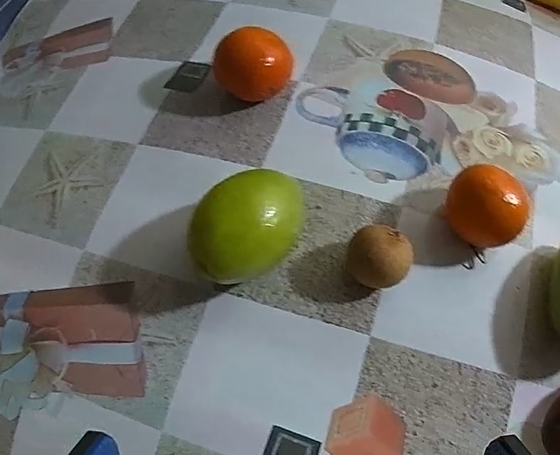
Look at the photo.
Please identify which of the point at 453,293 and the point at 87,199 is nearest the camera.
point at 453,293
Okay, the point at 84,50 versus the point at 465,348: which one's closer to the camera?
point at 465,348
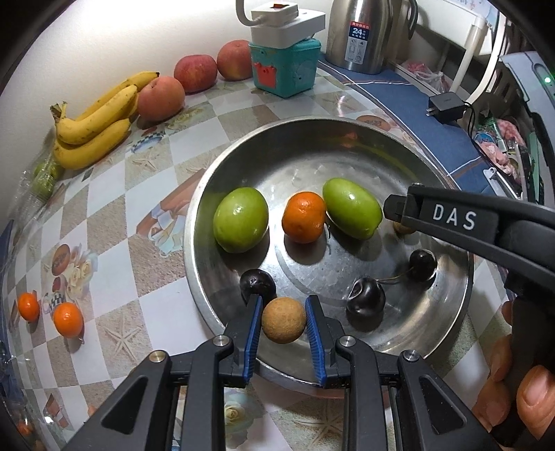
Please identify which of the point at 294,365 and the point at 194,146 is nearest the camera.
point at 294,365
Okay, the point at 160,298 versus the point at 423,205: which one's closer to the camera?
point at 423,205
